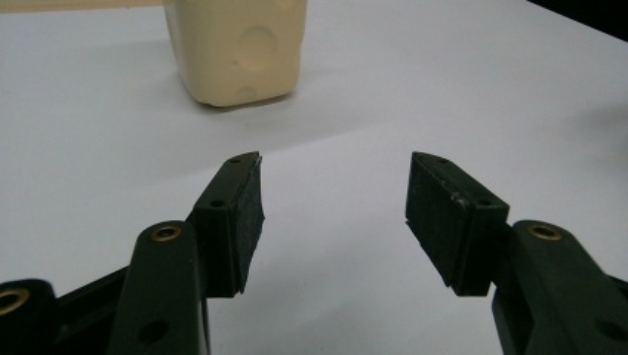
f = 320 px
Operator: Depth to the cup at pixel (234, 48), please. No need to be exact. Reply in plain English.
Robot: Along the camera's viewing axis, the cup at pixel (234, 48) is 0.20 meters out.
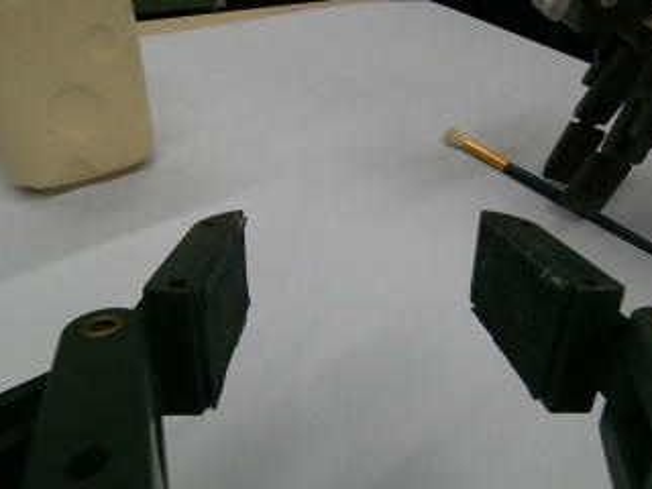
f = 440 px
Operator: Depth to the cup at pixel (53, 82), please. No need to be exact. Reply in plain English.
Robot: Along the camera's viewing axis, the cup at pixel (53, 82) is 0.21 meters out.
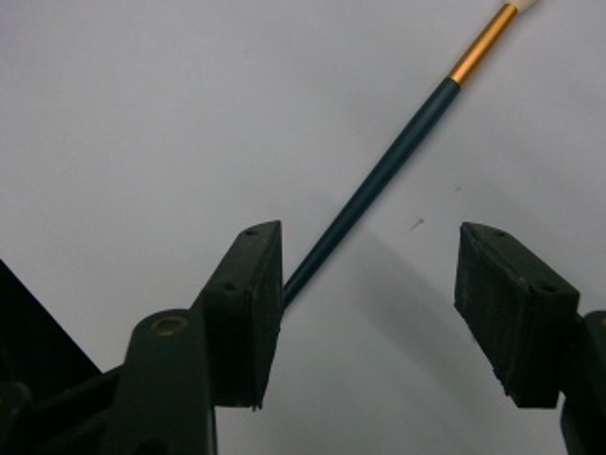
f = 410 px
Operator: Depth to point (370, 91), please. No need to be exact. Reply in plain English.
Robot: Along the camera's viewing axis, point (370, 91) is 0.15 meters out.
